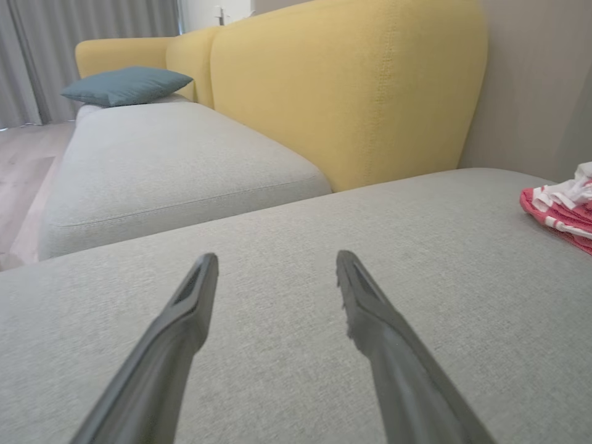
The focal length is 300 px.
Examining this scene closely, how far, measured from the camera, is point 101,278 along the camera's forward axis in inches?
10.55

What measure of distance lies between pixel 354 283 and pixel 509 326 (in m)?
0.208

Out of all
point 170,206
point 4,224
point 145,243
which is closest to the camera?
point 145,243

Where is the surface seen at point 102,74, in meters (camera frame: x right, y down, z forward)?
(-0.982, -0.749, 1.464)

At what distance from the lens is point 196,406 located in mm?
165

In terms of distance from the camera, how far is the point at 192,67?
161.0cm

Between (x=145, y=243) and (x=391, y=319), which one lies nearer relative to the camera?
(x=391, y=319)

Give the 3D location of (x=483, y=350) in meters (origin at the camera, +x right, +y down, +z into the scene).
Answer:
(0.128, 0.088, 0.207)

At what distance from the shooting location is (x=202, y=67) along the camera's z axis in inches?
58.15

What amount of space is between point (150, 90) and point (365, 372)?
5.282 feet

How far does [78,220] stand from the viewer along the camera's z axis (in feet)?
1.486

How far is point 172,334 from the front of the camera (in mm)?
69

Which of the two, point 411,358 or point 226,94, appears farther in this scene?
point 226,94

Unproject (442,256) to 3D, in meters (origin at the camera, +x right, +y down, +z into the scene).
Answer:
(0.141, 0.034, 0.298)

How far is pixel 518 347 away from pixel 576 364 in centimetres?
3.7

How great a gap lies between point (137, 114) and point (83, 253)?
3.094 ft

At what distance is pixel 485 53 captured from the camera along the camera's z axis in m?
0.637

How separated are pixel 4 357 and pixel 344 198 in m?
0.399

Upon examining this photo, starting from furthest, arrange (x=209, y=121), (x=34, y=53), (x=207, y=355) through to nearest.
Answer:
1. (x=34, y=53)
2. (x=209, y=121)
3. (x=207, y=355)

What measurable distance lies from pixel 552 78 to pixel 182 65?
183.1cm

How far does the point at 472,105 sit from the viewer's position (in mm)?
682

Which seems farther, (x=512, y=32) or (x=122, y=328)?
(x=512, y=32)

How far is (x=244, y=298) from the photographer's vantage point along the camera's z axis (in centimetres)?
24.2
